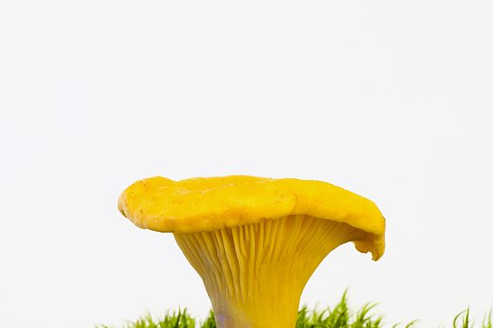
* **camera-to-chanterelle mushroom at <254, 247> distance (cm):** 23
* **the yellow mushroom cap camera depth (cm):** 21
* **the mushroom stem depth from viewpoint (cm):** 24
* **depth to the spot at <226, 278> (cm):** 24
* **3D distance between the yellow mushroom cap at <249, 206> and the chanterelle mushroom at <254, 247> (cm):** 2
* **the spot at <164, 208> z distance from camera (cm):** 22
